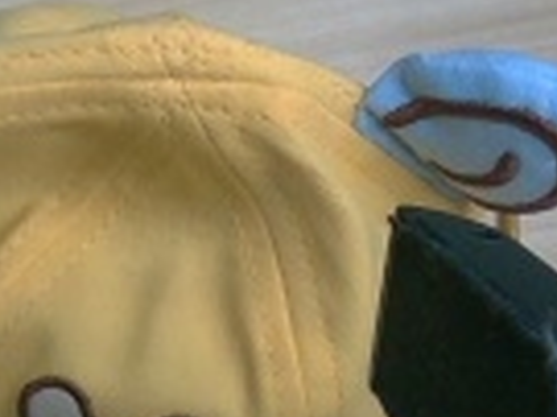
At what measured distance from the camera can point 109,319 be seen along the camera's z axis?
0.164 meters

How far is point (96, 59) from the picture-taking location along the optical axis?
15.3 cm

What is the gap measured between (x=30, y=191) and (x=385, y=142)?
0.065m

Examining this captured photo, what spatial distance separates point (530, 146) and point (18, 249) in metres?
0.091

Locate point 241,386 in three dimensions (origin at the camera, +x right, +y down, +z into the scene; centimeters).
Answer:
(-0.7, 3.2, 16.5)

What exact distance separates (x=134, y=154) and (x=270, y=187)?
0.082 ft

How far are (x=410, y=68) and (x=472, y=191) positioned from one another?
28 mm

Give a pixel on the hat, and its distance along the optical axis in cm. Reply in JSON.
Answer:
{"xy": [125, 307], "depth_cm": 16.5}

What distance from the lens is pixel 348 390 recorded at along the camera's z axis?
0.557ft

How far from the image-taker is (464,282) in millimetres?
93

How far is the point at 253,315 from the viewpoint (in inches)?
6.55

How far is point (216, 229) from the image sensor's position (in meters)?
0.167

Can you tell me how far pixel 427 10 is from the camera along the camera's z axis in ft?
1.234

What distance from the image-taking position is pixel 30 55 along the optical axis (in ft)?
0.504

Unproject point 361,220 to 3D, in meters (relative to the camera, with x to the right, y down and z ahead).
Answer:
(0.013, 0.002, 0.164)
